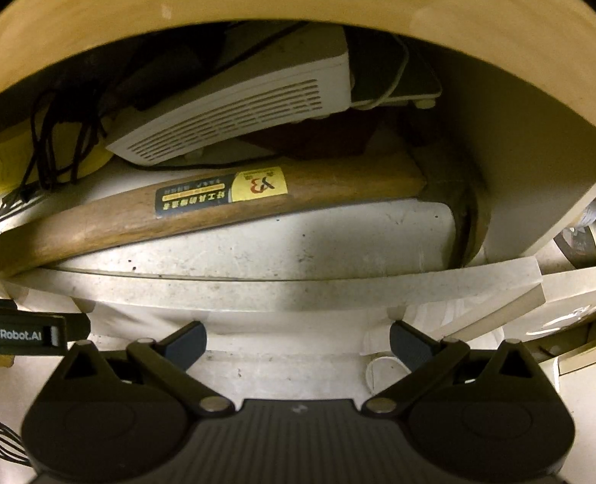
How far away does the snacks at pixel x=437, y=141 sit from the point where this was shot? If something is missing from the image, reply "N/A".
N/A

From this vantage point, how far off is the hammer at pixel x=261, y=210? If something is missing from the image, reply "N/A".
roughly 14.5cm

